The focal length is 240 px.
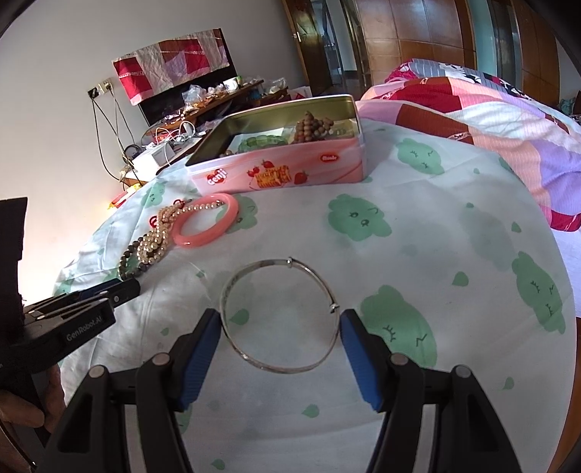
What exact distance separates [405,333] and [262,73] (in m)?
2.551

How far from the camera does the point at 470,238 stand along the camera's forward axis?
14.0 centimetres

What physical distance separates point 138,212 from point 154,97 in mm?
1338

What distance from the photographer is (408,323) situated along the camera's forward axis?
0.117m

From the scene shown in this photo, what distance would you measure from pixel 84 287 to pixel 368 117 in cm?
61.4

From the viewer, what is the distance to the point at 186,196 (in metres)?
0.286

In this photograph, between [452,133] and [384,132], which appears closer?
[384,132]

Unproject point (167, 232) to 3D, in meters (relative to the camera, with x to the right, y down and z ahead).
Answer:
(-0.128, -0.006, 0.221)

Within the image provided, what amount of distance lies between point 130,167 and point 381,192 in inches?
58.34

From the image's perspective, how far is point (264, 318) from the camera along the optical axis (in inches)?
5.64

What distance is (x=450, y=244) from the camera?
0.143 meters

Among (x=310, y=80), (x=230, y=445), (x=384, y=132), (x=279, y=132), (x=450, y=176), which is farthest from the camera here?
(x=310, y=80)

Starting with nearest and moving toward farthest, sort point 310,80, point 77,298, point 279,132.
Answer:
point 77,298 → point 279,132 → point 310,80

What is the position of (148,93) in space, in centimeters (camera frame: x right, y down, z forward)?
(-83.5, -89.4, 103.6)

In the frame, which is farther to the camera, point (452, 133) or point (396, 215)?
point (452, 133)

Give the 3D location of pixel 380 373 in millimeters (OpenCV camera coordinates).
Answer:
(32, 46, 66)

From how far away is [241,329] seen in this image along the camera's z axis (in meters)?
0.140

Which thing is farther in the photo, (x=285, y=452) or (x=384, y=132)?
(x=384, y=132)

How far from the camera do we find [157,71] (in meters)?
1.027

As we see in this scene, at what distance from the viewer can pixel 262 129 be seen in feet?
1.147

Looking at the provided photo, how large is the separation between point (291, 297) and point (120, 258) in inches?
8.07

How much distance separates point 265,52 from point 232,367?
2705 mm

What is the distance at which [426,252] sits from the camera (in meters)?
0.146
